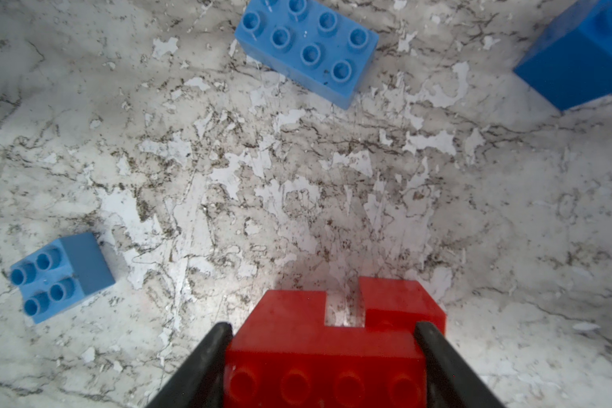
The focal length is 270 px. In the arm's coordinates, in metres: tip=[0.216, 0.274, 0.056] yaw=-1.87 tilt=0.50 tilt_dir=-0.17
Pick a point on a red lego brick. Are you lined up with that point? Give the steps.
Red lego brick: pixel (307, 374)
Spot straight below the gripper: (318, 341)
Error right in the image ≈ -0.001 m
Error up in the image ≈ 0.006 m, after correcting for the viewing angle (in raw pixels, the point is below the landing spot)
Image right, in the arm's axes = (cos(yaw), sin(yaw)) = (cos(-1.87), sin(-1.87)) = (-0.295, -0.956)
Image up, in the arm's axes = (-sin(yaw), cos(yaw)) = (0.956, -0.295)
Move = error right × image right + error up × image up = -0.001 × (-0.295, -0.956) + 0.006 × (0.956, -0.295) = (0.006, -0.001) m
Goal = tip + move = (0.216, 0.274) + (0.006, -0.001) = (0.222, 0.273) m
Length of the move = √(0.006² + (-0.001)²) = 0.006 m
Lined up (within 0.02 m)? 0.006 < 0.02, so yes
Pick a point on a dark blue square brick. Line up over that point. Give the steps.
Dark blue square brick: pixel (292, 33)
Spot straight below the gripper: (318, 341)
Error right in the image ≈ -0.016 m
Error up in the image ≈ 0.121 m
Image right, in the arm's axes = (cos(yaw), sin(yaw)) = (cos(-1.87), sin(-1.87)) = (-0.295, -0.956)
Image up, in the arm's axes = (-sin(yaw), cos(yaw)) = (0.956, -0.295)
Move = error right × image right + error up × image up = -0.016 × (-0.295, -0.956) + 0.121 × (0.956, -0.295) = (0.120, -0.020) m
Goal = tip + move = (0.216, 0.274) + (0.120, -0.020) = (0.336, 0.254) m
Length of the move = √(0.120² + (-0.020)²) = 0.122 m
Already lined up (within 0.02 m)? 0.122 ≥ 0.02, so no
